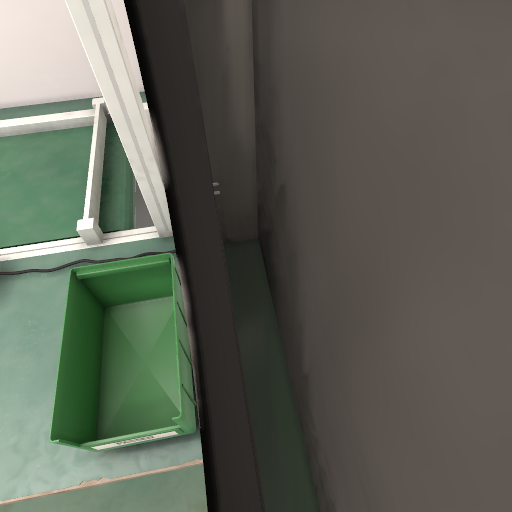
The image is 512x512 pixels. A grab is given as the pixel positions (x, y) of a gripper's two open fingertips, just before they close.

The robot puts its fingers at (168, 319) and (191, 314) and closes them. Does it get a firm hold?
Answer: Yes

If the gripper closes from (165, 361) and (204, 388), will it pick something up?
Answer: Yes

